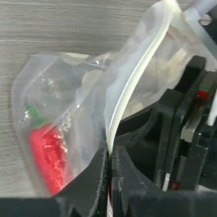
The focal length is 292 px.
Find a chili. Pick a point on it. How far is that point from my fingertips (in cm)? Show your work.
Where the fingertips would meet: pixel (112, 151), depth ≈ 14.9 cm
Chili: pixel (48, 158), depth ≈ 27.9 cm
Forward = object depth - fingertip depth = 27.9 - 14.9 = 13.0 cm
Right of the fingertips ≈ -6.4 cm
Down from the fingertips ≈ 2.2 cm
Straight-line distance = √(forward² + right² + down²) = √(13.0² + (-6.4)² + 2.2²) = 14.7 cm
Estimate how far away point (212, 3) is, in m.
0.142
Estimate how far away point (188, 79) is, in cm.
19.5
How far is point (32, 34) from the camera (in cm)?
28.3
